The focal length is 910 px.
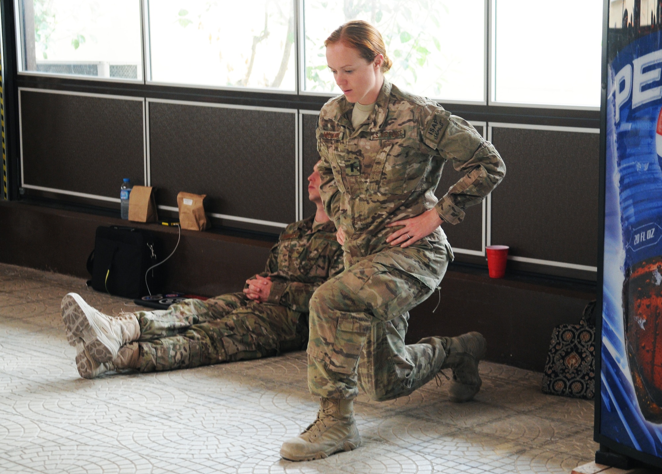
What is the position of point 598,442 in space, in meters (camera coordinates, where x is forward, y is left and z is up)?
(3.29, -0.97, -0.74)

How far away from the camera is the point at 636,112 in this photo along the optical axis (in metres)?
2.86

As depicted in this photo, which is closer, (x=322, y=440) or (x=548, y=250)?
(x=322, y=440)

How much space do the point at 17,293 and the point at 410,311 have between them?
297 cm

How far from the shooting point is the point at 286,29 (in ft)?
19.5

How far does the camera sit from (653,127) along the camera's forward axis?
281 centimetres

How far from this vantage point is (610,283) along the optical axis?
3012 mm

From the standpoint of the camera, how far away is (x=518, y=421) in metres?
3.89

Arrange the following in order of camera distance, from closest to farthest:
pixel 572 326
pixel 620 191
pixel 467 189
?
pixel 620 191 → pixel 467 189 → pixel 572 326

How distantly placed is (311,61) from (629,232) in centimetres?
328

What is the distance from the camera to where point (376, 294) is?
3.34 m

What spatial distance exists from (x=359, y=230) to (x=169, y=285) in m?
3.08

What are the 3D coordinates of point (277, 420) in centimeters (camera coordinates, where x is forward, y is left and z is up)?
(388, 23, -78)

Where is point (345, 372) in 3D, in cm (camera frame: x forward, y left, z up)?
(335, -5, -50)

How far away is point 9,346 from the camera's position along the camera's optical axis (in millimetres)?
5090

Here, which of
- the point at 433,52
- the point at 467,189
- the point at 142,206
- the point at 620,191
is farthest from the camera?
the point at 142,206

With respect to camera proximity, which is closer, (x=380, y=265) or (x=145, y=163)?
(x=380, y=265)

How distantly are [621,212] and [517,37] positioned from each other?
2.06 metres

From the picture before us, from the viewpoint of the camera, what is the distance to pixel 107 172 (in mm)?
7102

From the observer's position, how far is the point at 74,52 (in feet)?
23.9

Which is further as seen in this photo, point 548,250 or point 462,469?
point 548,250

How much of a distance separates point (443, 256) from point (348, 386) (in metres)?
0.66

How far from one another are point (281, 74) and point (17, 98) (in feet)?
9.38
